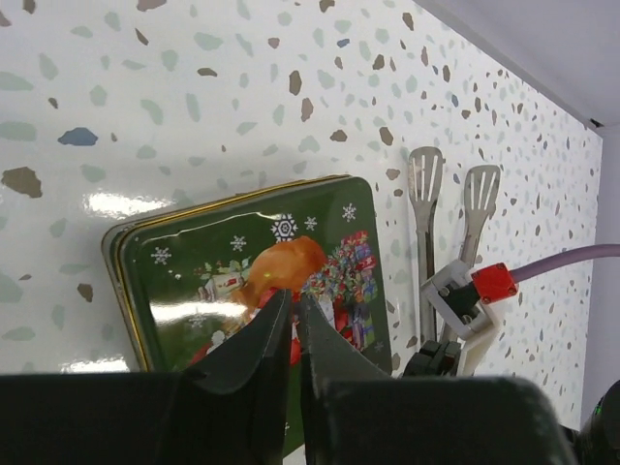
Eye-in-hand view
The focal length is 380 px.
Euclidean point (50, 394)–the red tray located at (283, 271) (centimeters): Red tray not visible
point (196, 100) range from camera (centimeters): 26.2
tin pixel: (213, 271)
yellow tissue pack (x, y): Can't see any yellow tissue pack
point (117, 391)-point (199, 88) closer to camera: point (117, 391)
